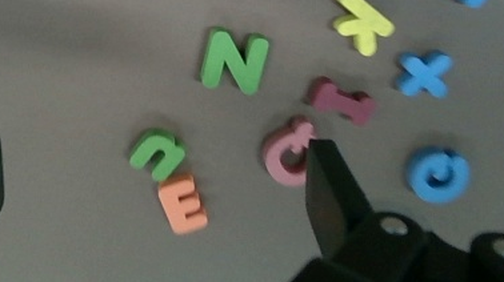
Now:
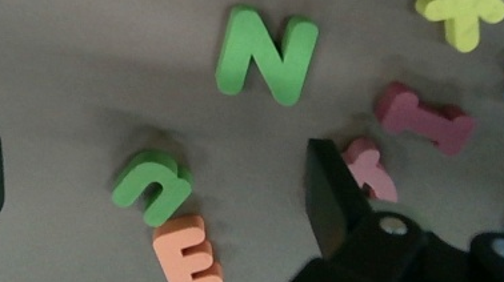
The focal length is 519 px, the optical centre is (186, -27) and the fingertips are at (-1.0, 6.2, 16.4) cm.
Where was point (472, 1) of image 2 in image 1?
[370, 22]
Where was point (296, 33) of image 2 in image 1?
[254, 46]
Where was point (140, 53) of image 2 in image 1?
[148, 61]
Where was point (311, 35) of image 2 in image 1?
[264, 46]
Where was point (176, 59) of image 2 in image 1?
[173, 64]
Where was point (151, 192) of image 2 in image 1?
[157, 157]
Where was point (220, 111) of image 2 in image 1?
[204, 99]
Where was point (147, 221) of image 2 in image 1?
[154, 177]
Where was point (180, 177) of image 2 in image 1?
[177, 146]
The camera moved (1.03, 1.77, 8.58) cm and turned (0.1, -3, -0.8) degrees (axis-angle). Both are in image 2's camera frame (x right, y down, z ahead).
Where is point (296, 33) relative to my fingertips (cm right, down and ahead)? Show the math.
Same point in image 1: (254, 46)
Lens distortion: small
With the camera's turn undone = (254, 46) rotated by (-0.1, 3, 0.8) degrees = (281, 49)
Parallax in y = 49 - 33 = 16 px
Pixels from centre = 49 - (-27) = 76 px
Depth = (focal length * move down - pixels from centre * move ahead) / parallax = (519 * 1.77 - 76 * 8.58) / 16 = (918.63 - 652.08) / 16 = 266.55 / 16 = 16.7 cm
Right of the camera = (x - centre x) * depth / focal length = (296 - 186) * 16.7 / 519 = 3.5 cm
Down from the camera = (y - centre y) * depth / focal length = (33 - (-27)) * 16.7 / 519 = 1.9 cm
From the fingertips = (right, down, depth) - fingertips = (3.5, 1.9, 16.7) - (-1.0, 6.2, 16.4) = (4.5, -4.3, 0.3) cm
Between the fingers? no
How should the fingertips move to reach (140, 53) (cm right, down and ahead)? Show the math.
Same point in image 1: (148, 61)
Lens distortion: small
With the camera's turn undone = (148, 61) rotated by (-0.1, 3, 0.8) degrees = (174, 61)
Parallax in x = 174 - 140 = 34 px
Pixels from centre = 174 - 186 = -12 px
Depth = (focal length * move right - pixels from centre * move ahead) / parallax = (519 * 1.03 - (-12) * 8.58) / 34 = (534.57 - (-102.96)) / 34 = 637.53 / 34 = 18.8 cm
Right of the camera = (x - centre x) * depth / focal length = (140 - 186) * 18.8 / 519 = -1.7 cm
Down from the camera = (y - centre y) * depth / focal length = (53 - (-27)) * 18.8 / 519 = 2.9 cm
From the fingertips = (right, down, depth) - fingertips = (-1.7, 2.9, 18.8) - (-1.0, 6.2, 16.4) = (-0.7, -3.3, 2.4) cm
Between the fingers? no
